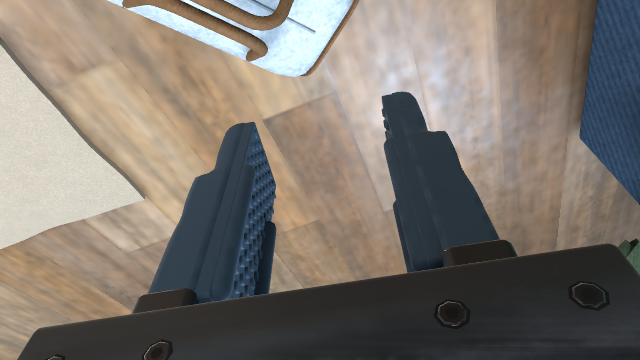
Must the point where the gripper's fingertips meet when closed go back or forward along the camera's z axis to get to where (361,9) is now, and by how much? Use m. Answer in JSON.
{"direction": "forward", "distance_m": 0.553}

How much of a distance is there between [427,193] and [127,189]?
2.915 ft

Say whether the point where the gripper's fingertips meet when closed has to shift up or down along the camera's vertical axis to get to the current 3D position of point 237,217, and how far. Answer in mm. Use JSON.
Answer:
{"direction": "down", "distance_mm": 22}

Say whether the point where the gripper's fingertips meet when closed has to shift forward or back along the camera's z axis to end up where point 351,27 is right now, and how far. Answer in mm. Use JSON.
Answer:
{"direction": "forward", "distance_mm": 573}

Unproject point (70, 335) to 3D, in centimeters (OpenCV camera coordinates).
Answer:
(-4.1, 2.6, 7.1)

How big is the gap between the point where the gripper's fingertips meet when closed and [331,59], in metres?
0.641

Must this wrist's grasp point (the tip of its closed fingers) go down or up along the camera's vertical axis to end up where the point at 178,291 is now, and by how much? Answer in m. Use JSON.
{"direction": "down", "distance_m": 0.035}

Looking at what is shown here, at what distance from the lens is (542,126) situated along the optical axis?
0.967 m

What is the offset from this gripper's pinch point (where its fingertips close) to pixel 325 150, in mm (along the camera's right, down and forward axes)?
(10, -49, 759)

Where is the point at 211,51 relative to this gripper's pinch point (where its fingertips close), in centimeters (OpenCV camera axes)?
(-18.0, -19.9, 56.3)

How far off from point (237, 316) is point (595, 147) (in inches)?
40.95

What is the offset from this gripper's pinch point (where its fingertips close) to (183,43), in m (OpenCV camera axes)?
(-0.221, -0.206, 0.546)

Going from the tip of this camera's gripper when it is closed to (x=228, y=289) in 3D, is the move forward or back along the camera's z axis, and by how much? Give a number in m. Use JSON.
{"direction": "back", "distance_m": 0.064}

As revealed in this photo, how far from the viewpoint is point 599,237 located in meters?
1.358

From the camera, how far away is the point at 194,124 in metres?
0.813

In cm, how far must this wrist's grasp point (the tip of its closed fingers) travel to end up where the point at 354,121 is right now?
72.7

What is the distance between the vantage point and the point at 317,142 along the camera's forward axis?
2.930 ft

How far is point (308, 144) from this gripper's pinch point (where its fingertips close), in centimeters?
74.3

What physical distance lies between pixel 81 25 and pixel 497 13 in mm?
674

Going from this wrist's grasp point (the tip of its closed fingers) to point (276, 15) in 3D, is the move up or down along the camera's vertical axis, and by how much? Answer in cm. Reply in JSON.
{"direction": "up", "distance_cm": 13.1}
